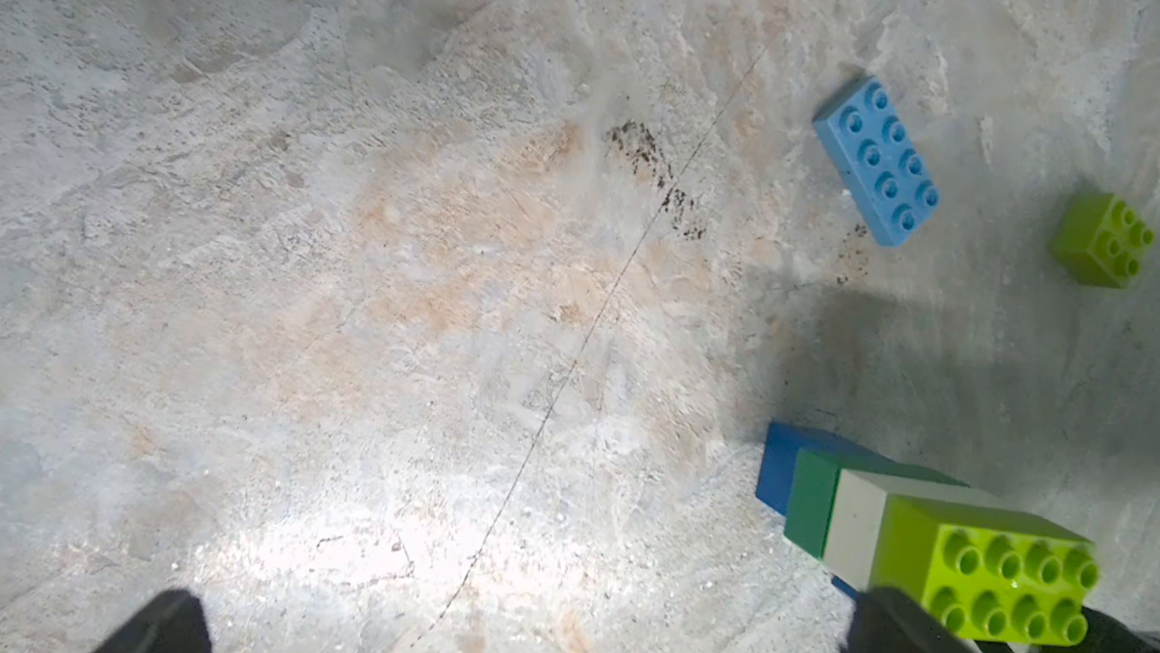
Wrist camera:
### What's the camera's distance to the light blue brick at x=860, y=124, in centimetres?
It's about 27.9 centimetres away.

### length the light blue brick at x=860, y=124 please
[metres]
It comes to about 0.067 metres.

